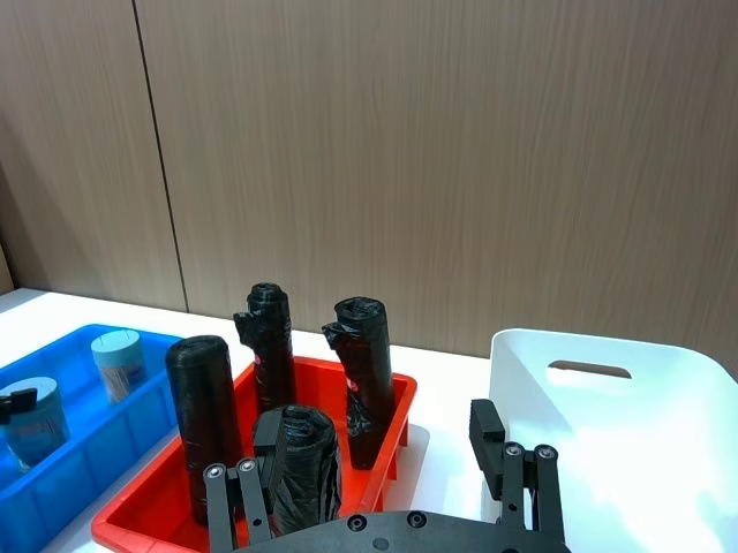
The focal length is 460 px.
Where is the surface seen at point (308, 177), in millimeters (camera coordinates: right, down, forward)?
(-79, -134, 615)

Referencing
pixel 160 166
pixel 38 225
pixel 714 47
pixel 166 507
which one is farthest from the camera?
pixel 38 225

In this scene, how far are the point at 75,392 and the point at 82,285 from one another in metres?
0.343

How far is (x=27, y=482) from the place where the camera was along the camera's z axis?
0.335 m

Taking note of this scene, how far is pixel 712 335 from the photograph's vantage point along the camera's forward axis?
0.529m

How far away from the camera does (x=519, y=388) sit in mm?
471

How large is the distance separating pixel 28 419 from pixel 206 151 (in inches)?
15.82

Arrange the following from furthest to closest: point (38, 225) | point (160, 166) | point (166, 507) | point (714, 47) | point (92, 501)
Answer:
point (38, 225)
point (160, 166)
point (714, 47)
point (92, 501)
point (166, 507)

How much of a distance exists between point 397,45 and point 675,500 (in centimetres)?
53.6

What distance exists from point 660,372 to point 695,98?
0.913 ft

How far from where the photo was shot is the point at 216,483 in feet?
0.426

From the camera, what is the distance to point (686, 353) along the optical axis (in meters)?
0.415

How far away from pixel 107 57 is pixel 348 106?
0.367m

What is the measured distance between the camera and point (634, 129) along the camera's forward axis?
48.0 centimetres

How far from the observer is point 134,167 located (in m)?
0.694

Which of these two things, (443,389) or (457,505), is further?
(443,389)

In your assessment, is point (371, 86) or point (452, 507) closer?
point (452, 507)

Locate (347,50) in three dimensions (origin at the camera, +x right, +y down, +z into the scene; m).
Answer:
(-0.023, -0.272, 0.541)

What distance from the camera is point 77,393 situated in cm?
54.8

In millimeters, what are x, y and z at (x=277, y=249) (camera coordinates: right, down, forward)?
(-132, -41, 670)

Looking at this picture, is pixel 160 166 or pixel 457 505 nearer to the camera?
pixel 457 505

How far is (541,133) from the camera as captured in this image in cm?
50.9

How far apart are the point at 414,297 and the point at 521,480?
0.503 metres
